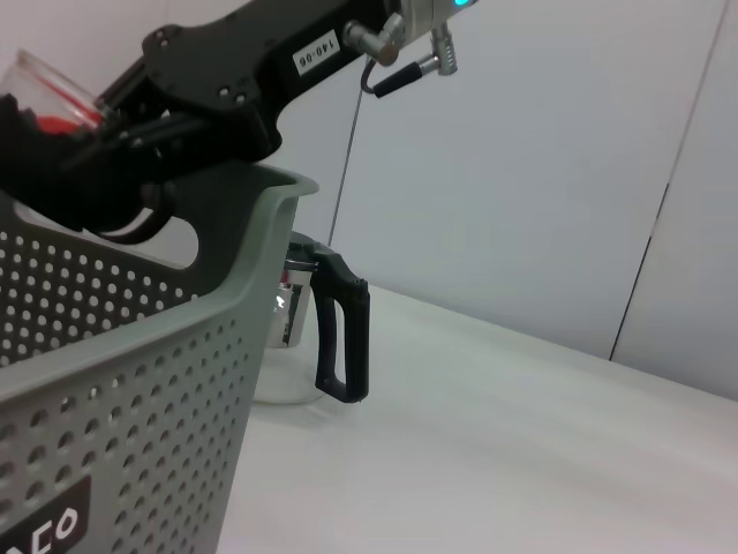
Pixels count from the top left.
In the real scene, the spot at pixel (x=175, y=186) and the spot at pixel (x=96, y=366) are separated by 0.190 m, point to point.
By my estimate, the spot at pixel (x=618, y=372) is 0.799 m from the camera.
From where the picture was taken, the spot at pixel (x=330, y=502) is about 0.422 m away.
The difference in camera distance, the spot at pixel (x=557, y=271) minus the spot at pixel (x=96, y=366), is 0.685 m.
From the viewpoint of this photo, the spot at pixel (x=175, y=186) is 0.353 m away.
The distance from the spot at pixel (x=557, y=271) to the spot at pixel (x=233, y=432) is 0.633 m.
In the real scene, the spot at pixel (x=330, y=502) and the spot at pixel (x=212, y=184) are separated by 0.203 m, point to point.
